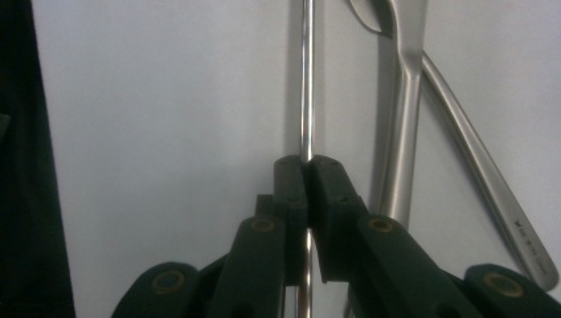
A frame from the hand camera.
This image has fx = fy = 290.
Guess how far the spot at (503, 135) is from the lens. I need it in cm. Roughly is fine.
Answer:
Around 12 centimeters.
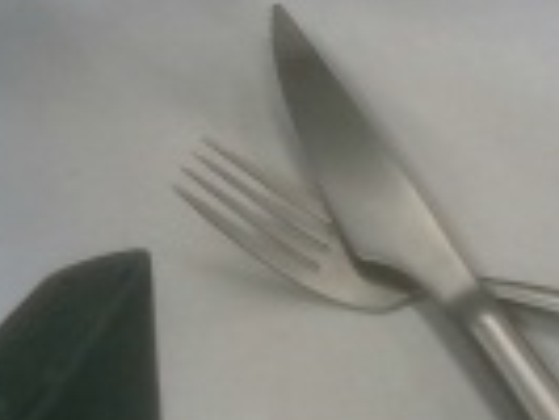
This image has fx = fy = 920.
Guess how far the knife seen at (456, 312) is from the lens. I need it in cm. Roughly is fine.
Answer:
Around 20 centimeters.
